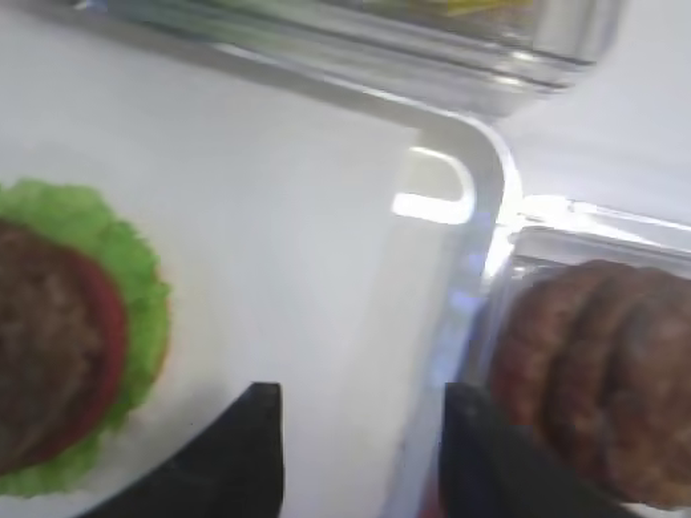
[request] Which way to the brown patty at column 19, row 342 from the tool tip, left or right?
[reply] I'm going with left.
[request] Where along the depth axis is the brown patty at column 19, row 342, counting from the camera?
[reply] It's 8.8in away.
